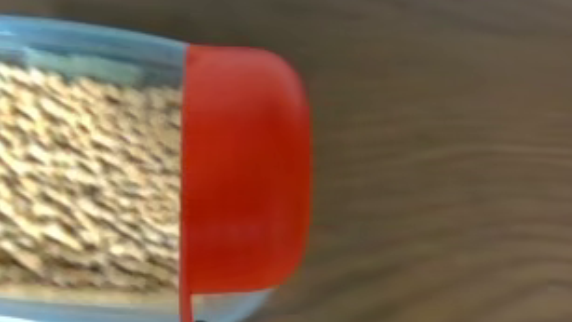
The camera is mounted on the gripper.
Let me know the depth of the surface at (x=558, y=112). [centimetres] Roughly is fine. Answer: 41 centimetres
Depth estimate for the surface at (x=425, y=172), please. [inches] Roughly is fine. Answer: 14 inches
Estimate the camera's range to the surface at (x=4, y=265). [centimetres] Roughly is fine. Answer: 22 centimetres
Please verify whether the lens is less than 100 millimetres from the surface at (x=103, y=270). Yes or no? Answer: no
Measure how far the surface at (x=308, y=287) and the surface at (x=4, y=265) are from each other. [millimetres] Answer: 161 millimetres
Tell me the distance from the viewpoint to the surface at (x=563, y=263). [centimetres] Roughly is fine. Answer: 39 centimetres
